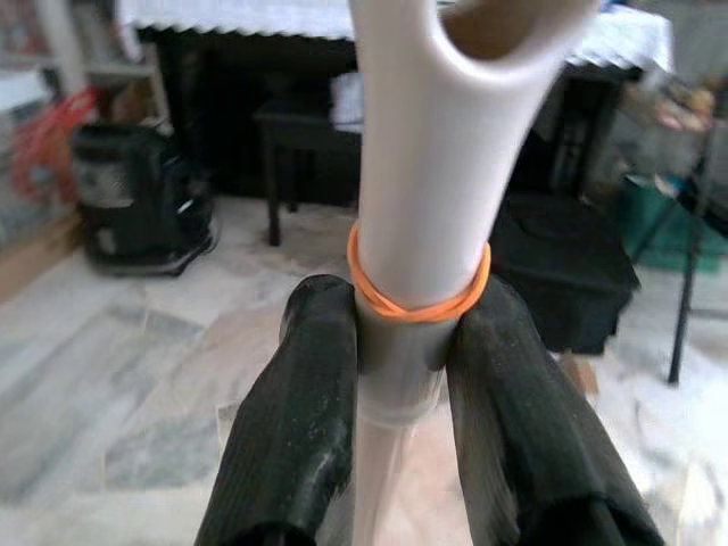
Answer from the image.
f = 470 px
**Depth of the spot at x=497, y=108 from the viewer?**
6.1 centimeters or so.

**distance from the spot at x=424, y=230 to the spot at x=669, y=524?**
I get 105.1 centimeters.

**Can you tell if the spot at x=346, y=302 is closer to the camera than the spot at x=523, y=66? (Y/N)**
N.

